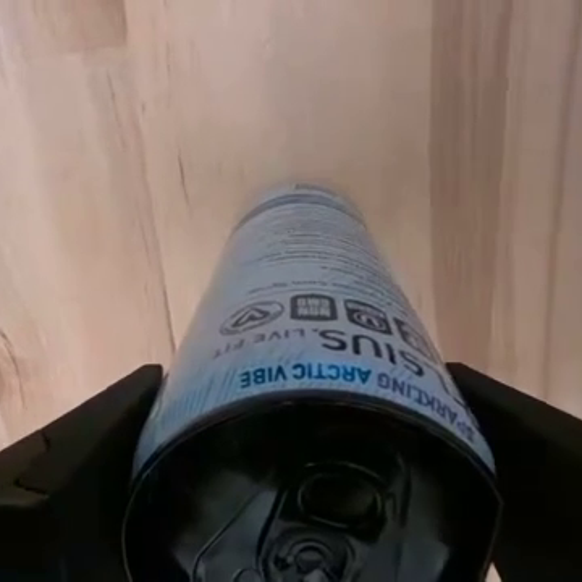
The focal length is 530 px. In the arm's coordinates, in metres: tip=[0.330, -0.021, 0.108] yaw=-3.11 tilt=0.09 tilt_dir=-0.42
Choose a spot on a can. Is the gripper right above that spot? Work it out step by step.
Can: pixel (314, 463)
Going straight down, the gripper lands at: (309, 384)
Gap right in the picture ≈ 0.000 m
Gap up in the picture ≈ 0.010 m (measured parallel to the ground, though from here the point appears below the landing spot)
Picture right, in the arm's axes = (cos(yaw), sin(yaw)) = (cos(-3.11), sin(-3.11)) = (-1.000, -0.032)
Picture up, in the arm's axes = (-sin(yaw), cos(yaw)) = (0.032, -1.000)
Move = gap right × picture right + gap up × picture up = 0.000 × (-1.000, -0.032) + 0.010 × (0.032, -1.000) = (0.000, -0.010) m
Goal = tip + move = (0.330, -0.021) + (0.000, -0.010) = (0.330, -0.031) m
Distance to move = √(0.000² + (-0.010)²) = 0.010 m
Lined up (within 0.02 m)? 0.010 < 0.02, so yes
